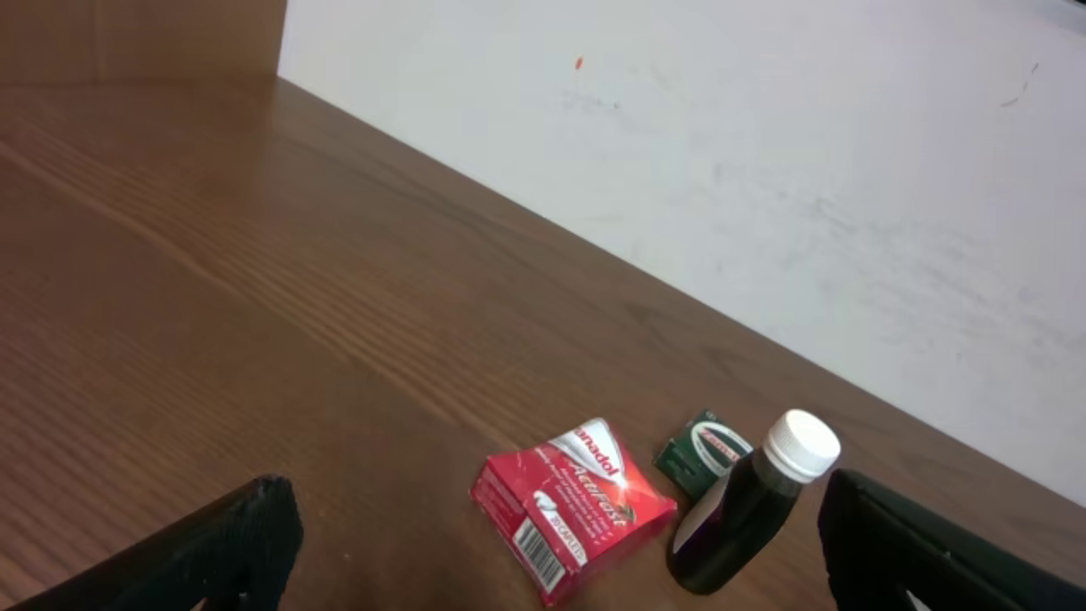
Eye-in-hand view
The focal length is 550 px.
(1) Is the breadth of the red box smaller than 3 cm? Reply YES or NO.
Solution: NO
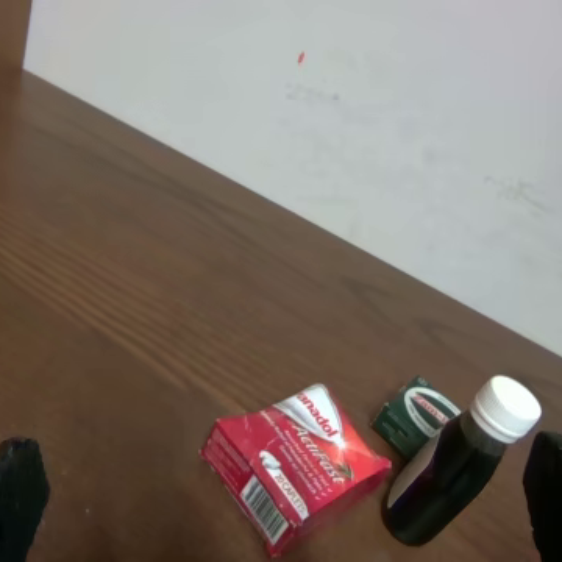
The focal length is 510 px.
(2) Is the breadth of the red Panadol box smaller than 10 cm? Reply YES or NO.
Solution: YES
